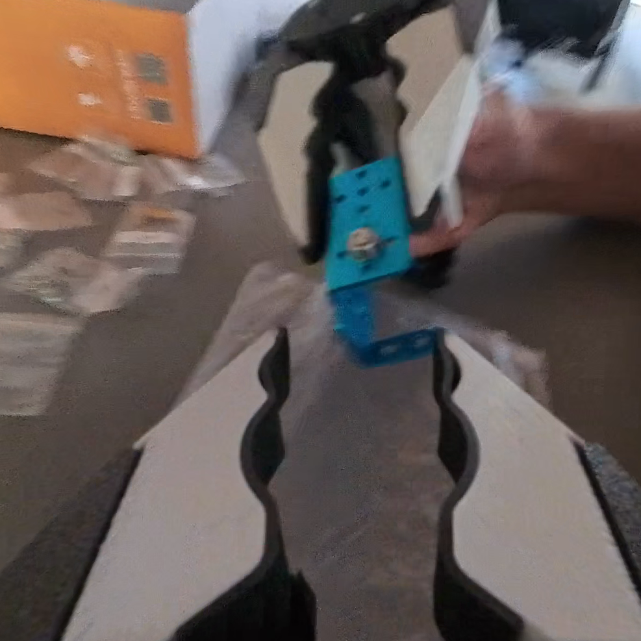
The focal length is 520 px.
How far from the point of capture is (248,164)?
397 mm

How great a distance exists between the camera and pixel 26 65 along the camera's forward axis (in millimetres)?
362

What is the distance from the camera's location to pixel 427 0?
0.695ft

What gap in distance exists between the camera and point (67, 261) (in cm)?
30.2

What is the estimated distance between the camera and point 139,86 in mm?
361

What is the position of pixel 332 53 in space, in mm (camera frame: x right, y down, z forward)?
(7, -103, 225)

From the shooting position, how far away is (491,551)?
68mm

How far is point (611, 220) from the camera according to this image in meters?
0.395

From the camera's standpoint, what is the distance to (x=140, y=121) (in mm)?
377

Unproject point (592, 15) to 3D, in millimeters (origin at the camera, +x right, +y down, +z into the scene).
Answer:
(1003, -1075, 1963)

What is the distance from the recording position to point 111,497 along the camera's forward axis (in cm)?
8.2
